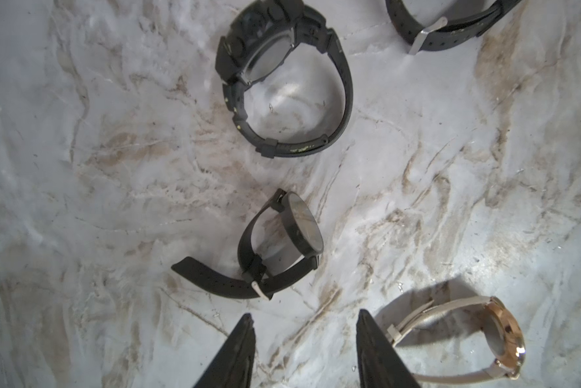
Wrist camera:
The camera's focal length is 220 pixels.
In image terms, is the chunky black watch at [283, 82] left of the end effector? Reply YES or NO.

YES

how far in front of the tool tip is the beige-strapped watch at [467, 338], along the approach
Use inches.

About 1.1 inches

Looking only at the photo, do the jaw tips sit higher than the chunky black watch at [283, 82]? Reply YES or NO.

NO

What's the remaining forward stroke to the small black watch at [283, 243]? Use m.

About 0.066 meters

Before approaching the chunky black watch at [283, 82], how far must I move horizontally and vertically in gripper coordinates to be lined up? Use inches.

Left: 0.5 inches, then up: 3.4 inches

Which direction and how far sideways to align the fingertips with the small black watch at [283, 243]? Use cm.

Left: 1.3 centimeters

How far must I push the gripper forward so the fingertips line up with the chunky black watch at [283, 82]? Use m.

About 0.111 meters

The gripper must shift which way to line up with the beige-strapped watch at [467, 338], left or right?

Right

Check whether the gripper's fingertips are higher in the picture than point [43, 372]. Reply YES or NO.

YES

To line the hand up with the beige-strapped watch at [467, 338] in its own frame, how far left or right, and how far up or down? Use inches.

Right: 4.3 inches, then down: 2.1 inches

